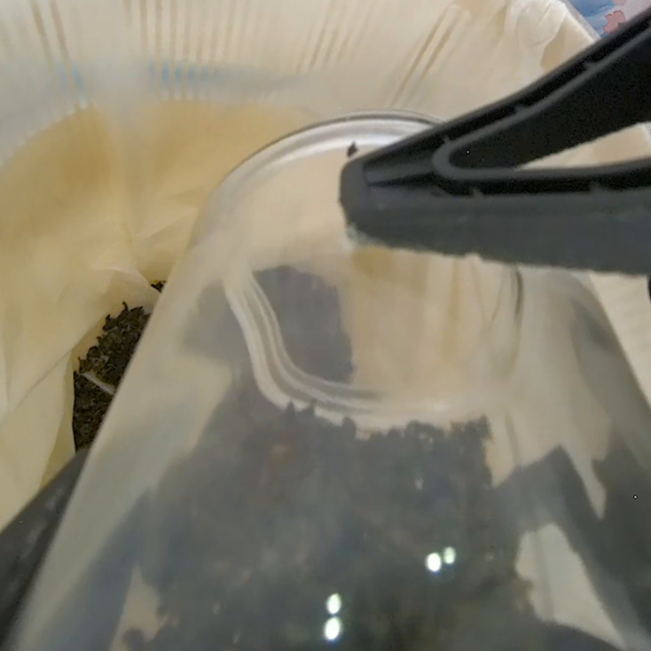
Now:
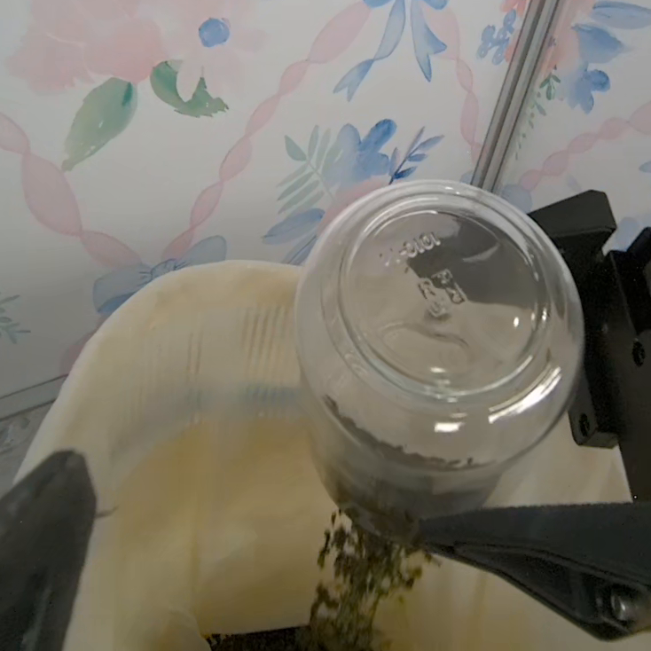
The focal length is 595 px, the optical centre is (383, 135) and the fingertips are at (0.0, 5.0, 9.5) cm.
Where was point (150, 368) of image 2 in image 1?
out of view
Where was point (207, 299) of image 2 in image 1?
out of view
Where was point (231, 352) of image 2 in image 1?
[113, 21]
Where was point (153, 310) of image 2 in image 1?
out of view
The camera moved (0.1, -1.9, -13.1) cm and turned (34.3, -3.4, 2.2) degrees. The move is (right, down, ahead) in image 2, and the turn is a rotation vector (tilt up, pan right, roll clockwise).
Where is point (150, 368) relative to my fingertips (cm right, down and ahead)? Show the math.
Match in image 1: out of view, so can't triangulate
Depth by eye ≈ 30.0 cm
Right of the camera ≈ -11.8 cm
Down from the camera ≈ 11.0 cm
From the fingertips = (right, down, depth) - fingertips = (-11.8, 11.0, 30.0) - (0.0, 5.0, 9.5) = (-11.8, 6.0, 20.5) cm
Between the fingers? no
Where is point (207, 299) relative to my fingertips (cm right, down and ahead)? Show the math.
Match in image 1: out of view, so can't triangulate
Depth by eye ≈ 31.8 cm
Right of the camera ≈ -9.4 cm
Down from the camera ≈ 8.2 cm
From the fingertips = (right, down, depth) - fingertips = (-9.4, 8.2, 31.8) - (0.0, 5.0, 9.5) = (-9.4, 3.2, 22.3) cm
Between the fingers? no
